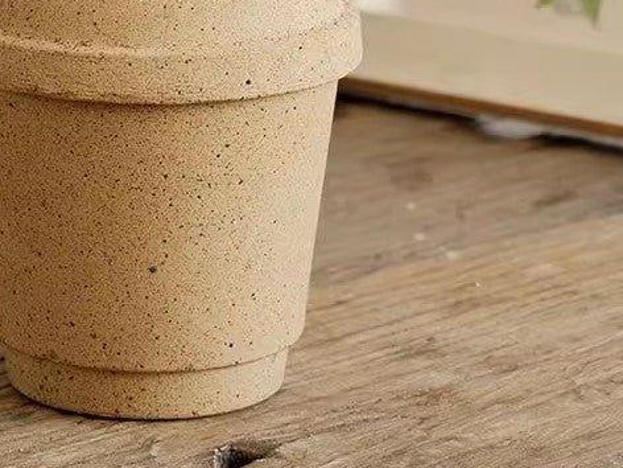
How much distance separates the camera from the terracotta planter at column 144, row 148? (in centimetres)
~59.5 centimetres
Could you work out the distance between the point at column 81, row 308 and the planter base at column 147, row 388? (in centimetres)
~2.4 centimetres
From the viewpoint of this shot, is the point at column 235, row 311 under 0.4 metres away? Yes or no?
No
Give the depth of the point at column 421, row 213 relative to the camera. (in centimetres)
~75.8 centimetres
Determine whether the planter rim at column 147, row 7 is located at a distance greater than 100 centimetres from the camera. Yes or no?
No
